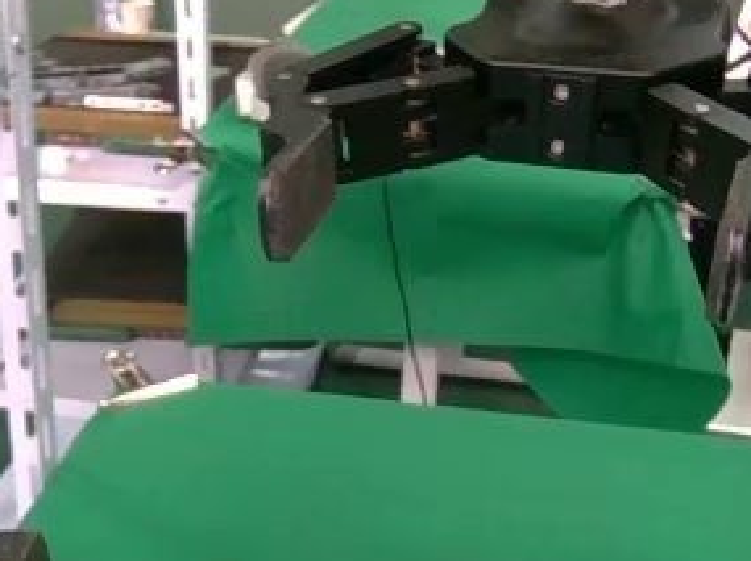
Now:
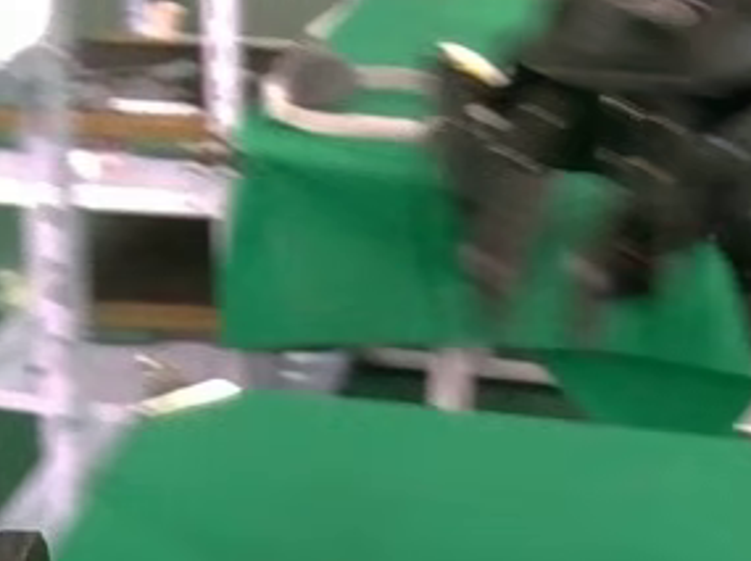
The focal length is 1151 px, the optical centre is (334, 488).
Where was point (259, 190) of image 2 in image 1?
[226, 186]
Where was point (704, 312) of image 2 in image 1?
[673, 310]
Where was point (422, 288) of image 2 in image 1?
[394, 285]
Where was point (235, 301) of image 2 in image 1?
[203, 297]
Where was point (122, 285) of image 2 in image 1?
[93, 282]
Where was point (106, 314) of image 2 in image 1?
[78, 311]
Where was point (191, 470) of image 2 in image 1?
[159, 463]
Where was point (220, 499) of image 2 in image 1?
[188, 492]
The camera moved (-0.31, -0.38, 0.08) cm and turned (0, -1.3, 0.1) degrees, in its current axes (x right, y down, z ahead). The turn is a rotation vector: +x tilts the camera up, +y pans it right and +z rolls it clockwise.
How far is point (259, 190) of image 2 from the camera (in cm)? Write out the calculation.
In image 1: (226, 186)
Lens distortion: small
Without the rotation = (226, 186) rotated by (0, 1.3, -0.1) degrees = (252, 187)
Parallax in x = 252 - 259 = -7 px, too small to triangulate
Estimated depth ~ 141.1 cm
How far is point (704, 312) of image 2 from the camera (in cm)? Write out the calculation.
In image 1: (673, 310)
Lens distortion: small
Without the rotation = (673, 310) rotated by (0, 1.3, -0.1) degrees = (701, 308)
Parallax in y = 308 - 312 = -4 px, too small to triangulate
Estimated depth ~ 139.2 cm
